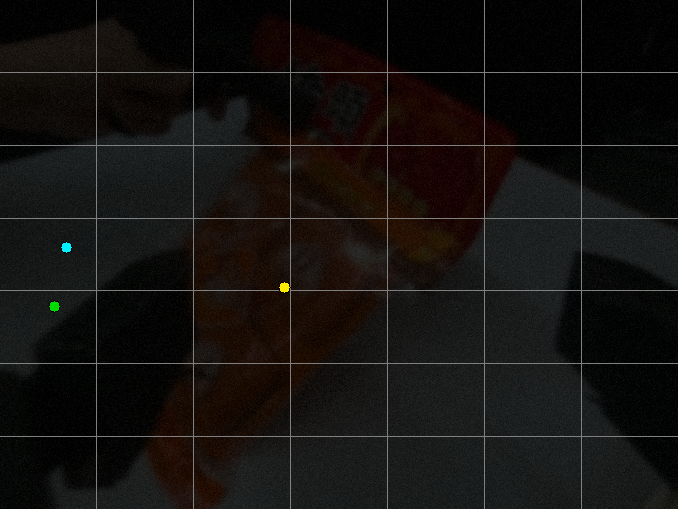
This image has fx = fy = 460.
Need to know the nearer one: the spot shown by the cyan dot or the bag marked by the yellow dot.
the bag marked by the yellow dot
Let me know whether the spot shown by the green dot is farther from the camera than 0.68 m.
no
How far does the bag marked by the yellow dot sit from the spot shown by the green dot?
0.200 m
